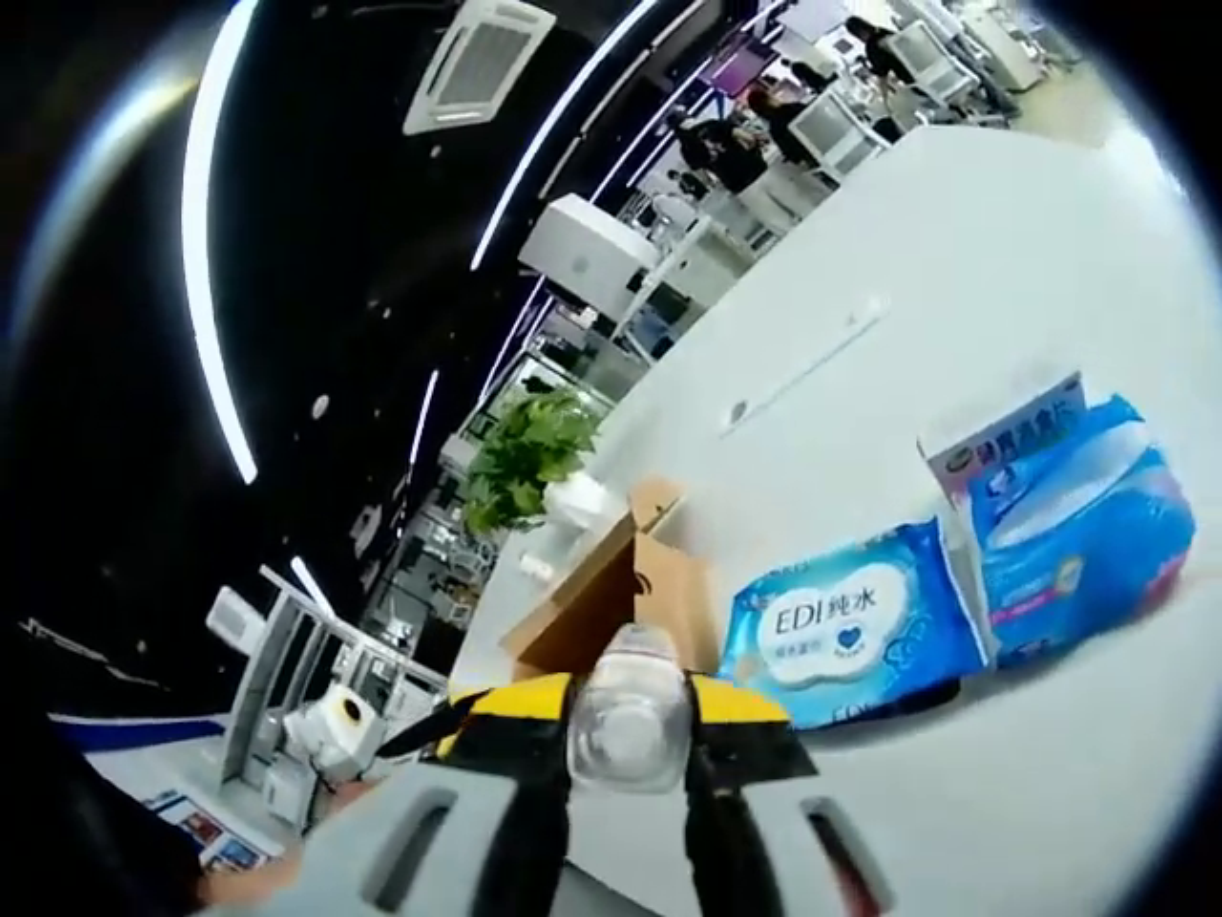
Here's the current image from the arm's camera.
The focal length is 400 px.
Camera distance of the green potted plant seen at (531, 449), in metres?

Approximately 0.792 metres

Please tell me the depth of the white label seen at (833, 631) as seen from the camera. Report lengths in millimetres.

Approximately 207 millimetres

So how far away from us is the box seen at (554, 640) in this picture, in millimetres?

Approximately 500 millimetres

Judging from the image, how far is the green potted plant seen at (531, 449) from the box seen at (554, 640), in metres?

Approximately 0.417 metres

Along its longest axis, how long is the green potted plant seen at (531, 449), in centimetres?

Approximately 37.0 centimetres

